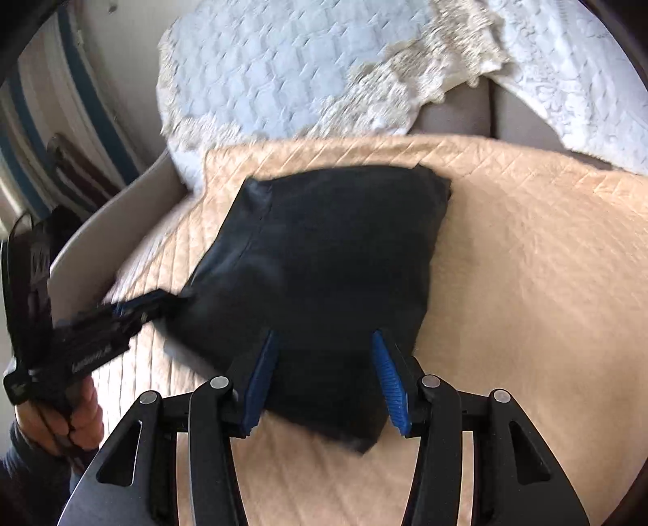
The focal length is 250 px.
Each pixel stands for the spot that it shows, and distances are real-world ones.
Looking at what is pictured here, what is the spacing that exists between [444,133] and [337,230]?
242 mm

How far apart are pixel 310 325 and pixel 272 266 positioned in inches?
2.09

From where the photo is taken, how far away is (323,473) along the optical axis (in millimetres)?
116

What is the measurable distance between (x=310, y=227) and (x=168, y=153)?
0.57 metres

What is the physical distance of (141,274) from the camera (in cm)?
31.0

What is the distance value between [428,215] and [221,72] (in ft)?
1.47

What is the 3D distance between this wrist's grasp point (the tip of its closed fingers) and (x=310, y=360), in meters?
0.01

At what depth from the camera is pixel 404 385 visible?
7.4 centimetres

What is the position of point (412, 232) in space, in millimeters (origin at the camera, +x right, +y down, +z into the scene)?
(66, -28, 174)

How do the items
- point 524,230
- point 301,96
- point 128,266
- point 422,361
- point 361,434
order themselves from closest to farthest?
point 361,434 → point 422,361 → point 524,230 → point 301,96 → point 128,266

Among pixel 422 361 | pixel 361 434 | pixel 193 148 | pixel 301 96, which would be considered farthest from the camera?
pixel 193 148

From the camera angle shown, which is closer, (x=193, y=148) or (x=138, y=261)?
(x=138, y=261)

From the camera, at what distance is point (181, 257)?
301mm

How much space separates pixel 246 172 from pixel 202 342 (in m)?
0.31

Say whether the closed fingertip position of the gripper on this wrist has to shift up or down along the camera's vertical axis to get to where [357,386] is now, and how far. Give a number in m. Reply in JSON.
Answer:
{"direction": "down", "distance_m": 0.023}

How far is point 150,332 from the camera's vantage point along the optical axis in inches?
8.16

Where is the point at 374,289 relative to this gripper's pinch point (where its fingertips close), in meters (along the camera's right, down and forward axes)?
(0.031, -0.025, 0.022)

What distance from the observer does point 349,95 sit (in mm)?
278

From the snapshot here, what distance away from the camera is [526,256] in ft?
0.58

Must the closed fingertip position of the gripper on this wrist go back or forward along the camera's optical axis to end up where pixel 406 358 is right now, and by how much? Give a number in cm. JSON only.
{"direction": "back", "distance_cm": 4.1}

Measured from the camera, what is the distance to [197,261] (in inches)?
11.30

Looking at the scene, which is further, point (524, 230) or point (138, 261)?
point (138, 261)

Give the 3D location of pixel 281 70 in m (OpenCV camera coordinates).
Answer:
(-0.064, -0.311, 0.288)

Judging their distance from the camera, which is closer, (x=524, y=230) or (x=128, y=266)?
(x=524, y=230)

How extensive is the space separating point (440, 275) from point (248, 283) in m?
0.15

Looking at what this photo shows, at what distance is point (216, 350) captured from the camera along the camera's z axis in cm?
14.9

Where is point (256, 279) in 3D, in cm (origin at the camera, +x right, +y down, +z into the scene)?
(-4.6, 0.6, 16.9)
